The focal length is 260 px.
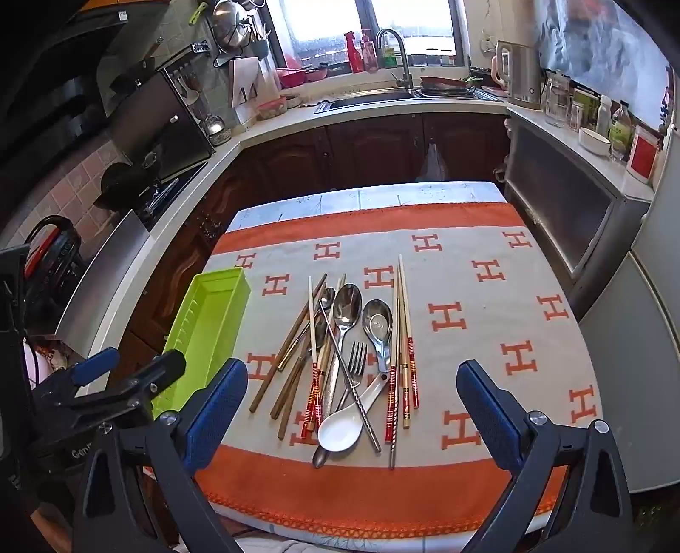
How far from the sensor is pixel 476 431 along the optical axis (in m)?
0.238

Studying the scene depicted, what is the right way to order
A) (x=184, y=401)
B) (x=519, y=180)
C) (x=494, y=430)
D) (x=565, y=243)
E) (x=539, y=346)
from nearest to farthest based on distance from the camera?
(x=494, y=430), (x=539, y=346), (x=184, y=401), (x=565, y=243), (x=519, y=180)

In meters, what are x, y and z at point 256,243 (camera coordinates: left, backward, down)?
(0.206, -0.527, -0.103)

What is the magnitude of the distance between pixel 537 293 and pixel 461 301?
13.1cm

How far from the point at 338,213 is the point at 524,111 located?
86.6cm

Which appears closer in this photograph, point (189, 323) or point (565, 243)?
point (189, 323)

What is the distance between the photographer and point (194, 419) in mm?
68

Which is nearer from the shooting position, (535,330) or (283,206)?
(535,330)

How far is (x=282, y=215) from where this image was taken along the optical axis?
0.581 metres

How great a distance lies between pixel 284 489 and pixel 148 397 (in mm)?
228

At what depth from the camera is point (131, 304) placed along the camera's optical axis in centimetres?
39.1

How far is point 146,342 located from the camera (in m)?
0.438

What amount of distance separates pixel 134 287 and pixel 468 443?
2.070 feet

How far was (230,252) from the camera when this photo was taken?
529 mm

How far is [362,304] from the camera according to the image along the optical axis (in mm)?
379

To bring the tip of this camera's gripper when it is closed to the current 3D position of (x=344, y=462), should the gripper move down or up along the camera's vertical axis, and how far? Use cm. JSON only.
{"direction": "down", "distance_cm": 15.4}

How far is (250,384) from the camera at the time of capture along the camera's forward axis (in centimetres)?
32.9

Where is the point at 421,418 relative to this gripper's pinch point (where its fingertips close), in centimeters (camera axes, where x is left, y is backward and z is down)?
(-7.8, -13.5, 10.7)

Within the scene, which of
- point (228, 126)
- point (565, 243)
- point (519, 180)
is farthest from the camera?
point (228, 126)

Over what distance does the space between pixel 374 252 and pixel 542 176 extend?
0.716 meters

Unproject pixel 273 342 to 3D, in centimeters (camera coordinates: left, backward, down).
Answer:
(11.4, -36.6, 7.4)

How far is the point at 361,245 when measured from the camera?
17.97 inches

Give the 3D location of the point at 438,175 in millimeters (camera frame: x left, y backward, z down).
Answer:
(-354, -946, -471)

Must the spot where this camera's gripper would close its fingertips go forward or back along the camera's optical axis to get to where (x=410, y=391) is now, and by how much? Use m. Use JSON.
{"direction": "forward", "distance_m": 0.157}

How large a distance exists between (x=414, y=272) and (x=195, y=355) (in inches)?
15.20

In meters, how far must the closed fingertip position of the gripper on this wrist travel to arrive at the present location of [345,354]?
0.212

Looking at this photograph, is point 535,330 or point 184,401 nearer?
point 535,330
